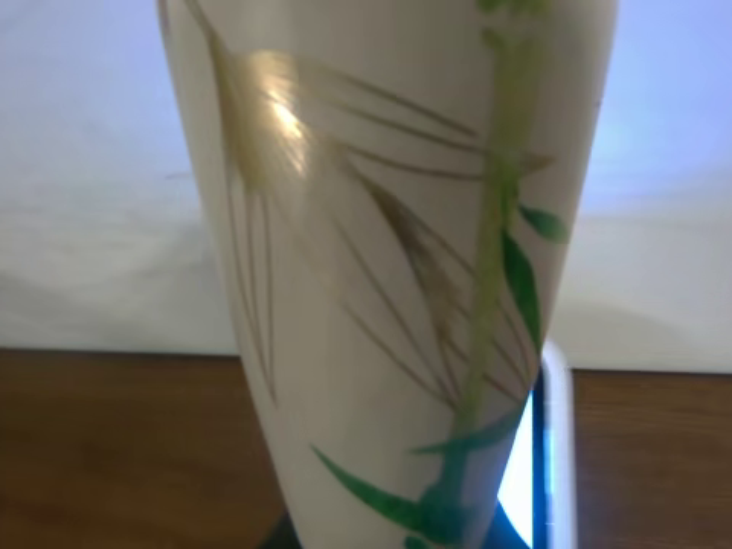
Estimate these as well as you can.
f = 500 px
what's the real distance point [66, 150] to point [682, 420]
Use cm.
Point [66, 150] and point [682, 420] sit about 31.3 centimeters from each other.
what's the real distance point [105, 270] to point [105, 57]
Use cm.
Point [105, 270] and point [105, 57] sit about 14.9 centimeters from each other.
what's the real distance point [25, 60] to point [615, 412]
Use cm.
Point [25, 60] and point [615, 412] sit about 30.0 centimeters from each other.
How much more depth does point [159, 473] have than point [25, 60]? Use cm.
How much farther point [159, 473] is than point [25, 60] from the camera: 10.4 centimeters.
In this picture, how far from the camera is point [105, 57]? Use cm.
In camera coordinates, point [105, 57] has a depth of 18.3 centimeters.
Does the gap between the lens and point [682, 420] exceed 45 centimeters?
no
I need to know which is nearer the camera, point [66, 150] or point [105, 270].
Out of point [66, 150] and point [105, 270], closest to the camera is point [66, 150].
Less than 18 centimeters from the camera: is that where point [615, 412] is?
no
